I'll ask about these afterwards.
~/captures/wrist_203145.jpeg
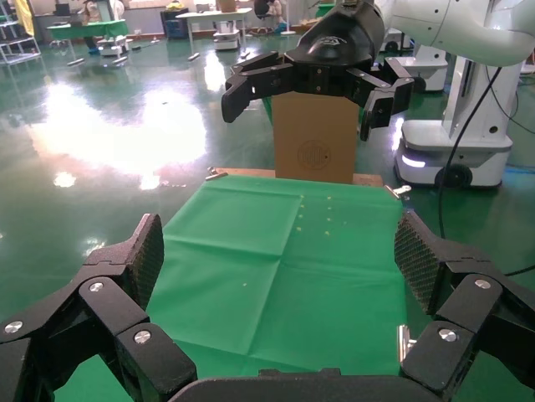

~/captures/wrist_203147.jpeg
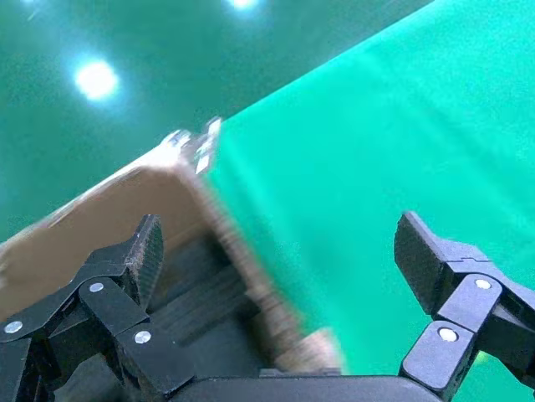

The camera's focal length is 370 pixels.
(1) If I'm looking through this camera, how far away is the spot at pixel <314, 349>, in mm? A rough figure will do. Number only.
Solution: 221
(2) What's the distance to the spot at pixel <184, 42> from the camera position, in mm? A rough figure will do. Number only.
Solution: 496
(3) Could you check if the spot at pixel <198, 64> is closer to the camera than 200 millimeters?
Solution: no
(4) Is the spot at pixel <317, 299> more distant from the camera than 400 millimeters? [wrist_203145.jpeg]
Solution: yes
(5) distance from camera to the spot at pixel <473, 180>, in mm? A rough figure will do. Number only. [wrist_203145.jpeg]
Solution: 2294
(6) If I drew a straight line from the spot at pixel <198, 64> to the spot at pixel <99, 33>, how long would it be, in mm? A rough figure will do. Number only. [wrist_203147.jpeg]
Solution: 153
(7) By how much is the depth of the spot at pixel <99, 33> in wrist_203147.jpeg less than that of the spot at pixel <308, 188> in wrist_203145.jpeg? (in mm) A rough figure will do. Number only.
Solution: 639
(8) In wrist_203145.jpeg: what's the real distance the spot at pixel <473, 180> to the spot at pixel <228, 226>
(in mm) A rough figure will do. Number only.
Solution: 1932
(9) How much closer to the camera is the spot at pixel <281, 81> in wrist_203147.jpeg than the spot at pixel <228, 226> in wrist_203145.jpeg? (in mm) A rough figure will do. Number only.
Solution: 473
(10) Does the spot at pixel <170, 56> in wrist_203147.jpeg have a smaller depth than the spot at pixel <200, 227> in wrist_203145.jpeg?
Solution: yes
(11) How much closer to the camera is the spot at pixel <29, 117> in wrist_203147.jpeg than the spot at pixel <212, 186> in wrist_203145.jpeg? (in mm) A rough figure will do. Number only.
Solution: 652
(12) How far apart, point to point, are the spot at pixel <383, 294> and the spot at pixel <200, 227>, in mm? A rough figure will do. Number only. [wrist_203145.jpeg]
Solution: 471
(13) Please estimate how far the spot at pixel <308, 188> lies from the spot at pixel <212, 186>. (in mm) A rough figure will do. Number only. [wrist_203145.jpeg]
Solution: 298
